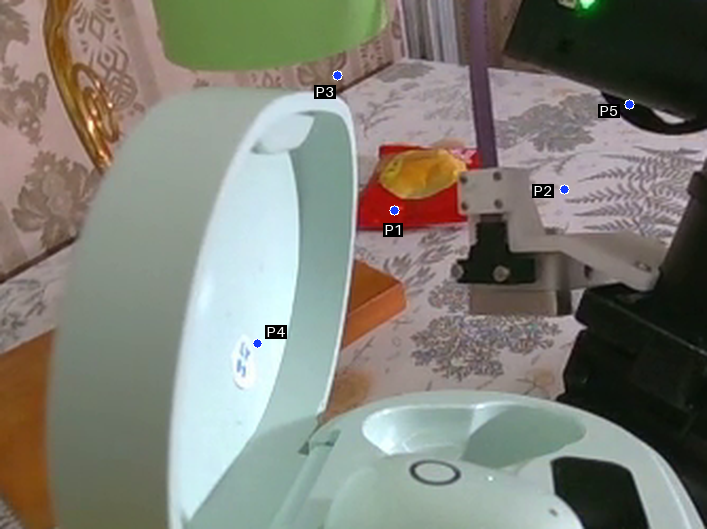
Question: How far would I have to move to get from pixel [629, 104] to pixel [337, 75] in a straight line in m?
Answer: 0.579

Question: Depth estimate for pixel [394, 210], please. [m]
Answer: 0.542

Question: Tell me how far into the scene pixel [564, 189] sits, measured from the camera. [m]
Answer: 0.552

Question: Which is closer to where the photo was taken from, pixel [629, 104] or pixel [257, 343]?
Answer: pixel [257, 343]

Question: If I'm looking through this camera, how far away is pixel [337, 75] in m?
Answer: 0.790

